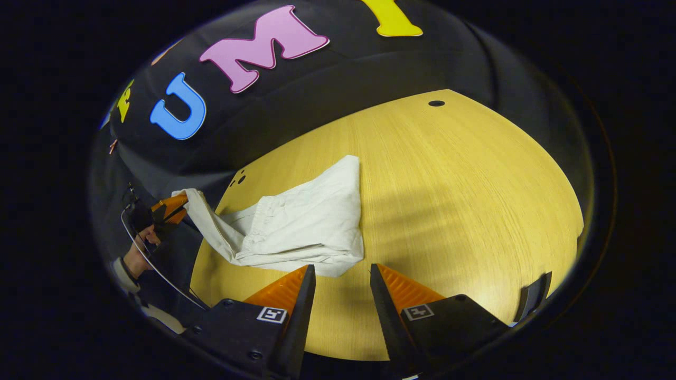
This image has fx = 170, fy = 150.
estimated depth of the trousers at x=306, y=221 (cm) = 26.3
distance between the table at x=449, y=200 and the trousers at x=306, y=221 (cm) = 22.9
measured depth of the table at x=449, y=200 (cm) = 22.2
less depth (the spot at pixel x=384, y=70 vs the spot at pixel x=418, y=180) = spot at pixel x=418, y=180
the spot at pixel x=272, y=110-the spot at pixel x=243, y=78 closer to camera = spot at pixel x=243, y=78
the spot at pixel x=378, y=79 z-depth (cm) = 46.9
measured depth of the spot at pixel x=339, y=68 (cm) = 42.7
